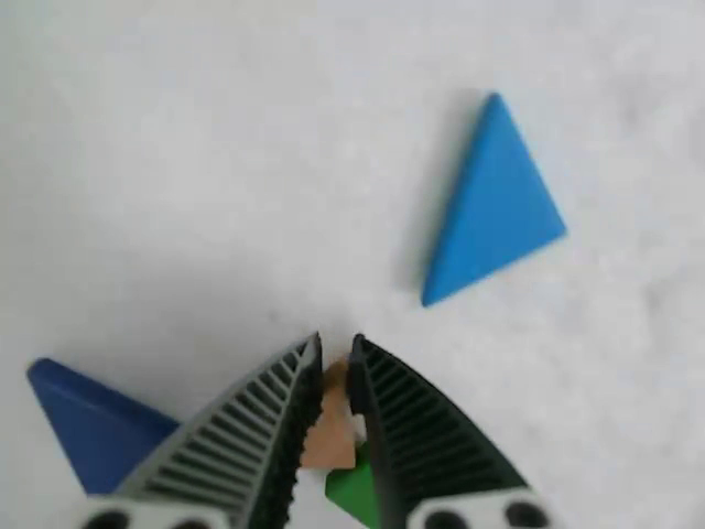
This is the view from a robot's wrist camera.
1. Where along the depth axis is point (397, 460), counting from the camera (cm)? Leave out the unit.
8.7
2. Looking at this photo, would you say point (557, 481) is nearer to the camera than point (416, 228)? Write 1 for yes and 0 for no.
0
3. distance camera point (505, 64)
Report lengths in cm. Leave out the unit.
9.7
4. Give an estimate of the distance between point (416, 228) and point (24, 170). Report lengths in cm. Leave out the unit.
8.6
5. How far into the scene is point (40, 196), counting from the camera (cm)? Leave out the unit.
11.0
